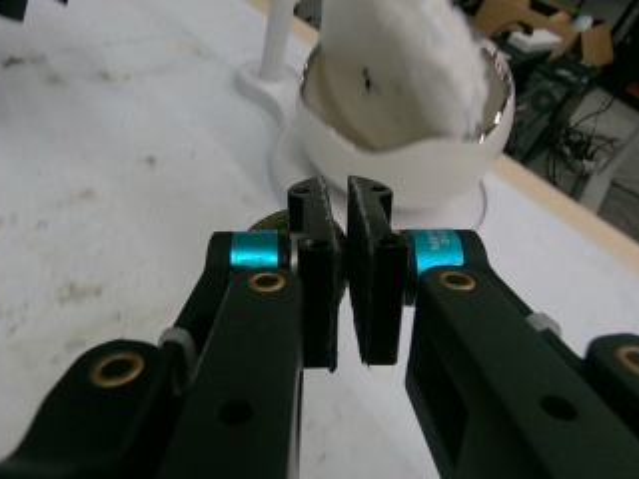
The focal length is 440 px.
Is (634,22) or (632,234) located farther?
(634,22)

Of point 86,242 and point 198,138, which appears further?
point 198,138

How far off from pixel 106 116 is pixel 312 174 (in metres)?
0.165

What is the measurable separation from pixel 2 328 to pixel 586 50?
97.66 inches

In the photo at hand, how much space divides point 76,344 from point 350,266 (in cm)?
16.4

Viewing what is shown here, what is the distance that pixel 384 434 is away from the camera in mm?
208

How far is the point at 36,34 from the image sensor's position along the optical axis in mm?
383

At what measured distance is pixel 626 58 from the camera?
223.0 cm

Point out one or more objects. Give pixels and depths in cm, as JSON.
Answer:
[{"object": "egg-shaped open bowl", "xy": [398, 110], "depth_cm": 25.9}]

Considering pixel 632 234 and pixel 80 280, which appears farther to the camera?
pixel 632 234

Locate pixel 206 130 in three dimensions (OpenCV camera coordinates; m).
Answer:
(-0.089, -0.086, 0.339)

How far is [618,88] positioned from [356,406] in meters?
2.712

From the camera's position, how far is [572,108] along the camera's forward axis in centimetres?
159.8

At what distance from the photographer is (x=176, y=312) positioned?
22.6cm

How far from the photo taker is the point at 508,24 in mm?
1590

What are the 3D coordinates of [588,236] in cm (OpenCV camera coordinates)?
(21.2, -0.2, 35.2)

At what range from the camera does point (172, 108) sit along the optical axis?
0.349 metres

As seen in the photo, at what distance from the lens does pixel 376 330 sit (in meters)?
0.091
